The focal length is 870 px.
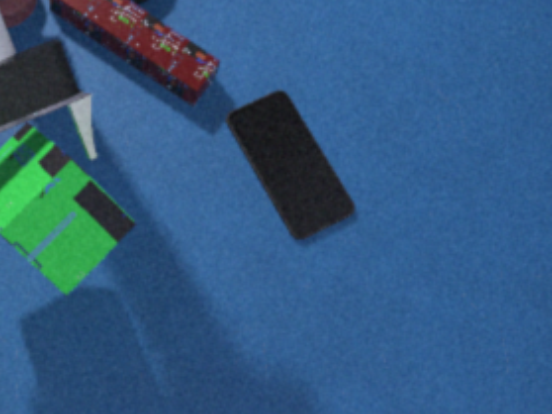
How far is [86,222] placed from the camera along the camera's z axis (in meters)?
0.586

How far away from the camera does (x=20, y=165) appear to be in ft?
2.162

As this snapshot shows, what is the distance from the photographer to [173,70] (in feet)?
2.966

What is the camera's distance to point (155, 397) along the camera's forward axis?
32.93 inches

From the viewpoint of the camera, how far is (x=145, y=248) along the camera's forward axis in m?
0.880

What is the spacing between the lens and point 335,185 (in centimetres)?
93.6

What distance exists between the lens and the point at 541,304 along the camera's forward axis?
952 mm

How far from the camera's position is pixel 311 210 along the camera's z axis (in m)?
0.922
